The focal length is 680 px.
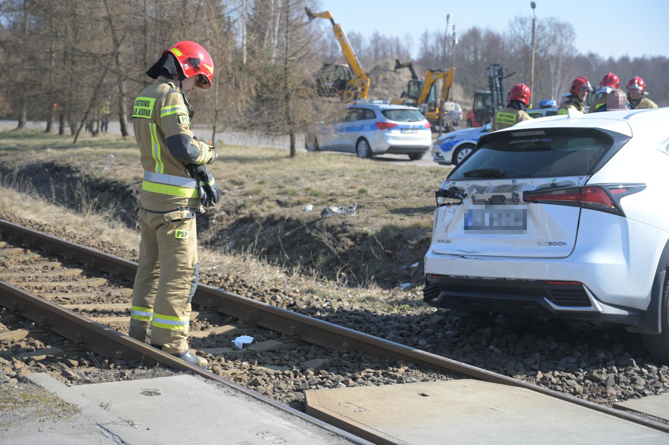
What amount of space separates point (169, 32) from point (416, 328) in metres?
19.1

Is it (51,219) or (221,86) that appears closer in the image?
(51,219)

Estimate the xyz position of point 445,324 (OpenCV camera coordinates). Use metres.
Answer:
(1.03, 0.94, 6.30)

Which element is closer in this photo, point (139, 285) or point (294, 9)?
point (139, 285)

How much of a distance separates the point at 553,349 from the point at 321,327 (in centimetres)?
190

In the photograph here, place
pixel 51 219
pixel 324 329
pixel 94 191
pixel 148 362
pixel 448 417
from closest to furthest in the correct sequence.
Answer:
pixel 448 417 → pixel 148 362 → pixel 324 329 → pixel 51 219 → pixel 94 191

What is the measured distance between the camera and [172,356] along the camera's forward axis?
4.76 meters

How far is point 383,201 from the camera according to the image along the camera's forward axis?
12688 millimetres

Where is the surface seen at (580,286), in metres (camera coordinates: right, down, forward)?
(1.66, 0.43, 4.59)

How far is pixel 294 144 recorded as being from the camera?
69.3ft

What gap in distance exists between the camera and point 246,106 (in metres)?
22.7

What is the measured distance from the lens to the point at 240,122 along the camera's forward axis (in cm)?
2142

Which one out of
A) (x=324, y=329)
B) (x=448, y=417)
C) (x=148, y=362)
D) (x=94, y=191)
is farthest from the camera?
(x=94, y=191)

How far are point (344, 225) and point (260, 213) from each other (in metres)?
2.32

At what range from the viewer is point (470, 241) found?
510cm

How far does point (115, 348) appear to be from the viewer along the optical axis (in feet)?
16.8

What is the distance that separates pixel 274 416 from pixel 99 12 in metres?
23.9

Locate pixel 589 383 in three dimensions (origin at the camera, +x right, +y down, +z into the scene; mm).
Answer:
(1744, 1103, 4664)

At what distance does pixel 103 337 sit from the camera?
208 inches

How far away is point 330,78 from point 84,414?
18.7 m

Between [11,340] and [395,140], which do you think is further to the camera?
[395,140]

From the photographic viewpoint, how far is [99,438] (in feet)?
10.5

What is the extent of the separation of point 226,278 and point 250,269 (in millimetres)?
771
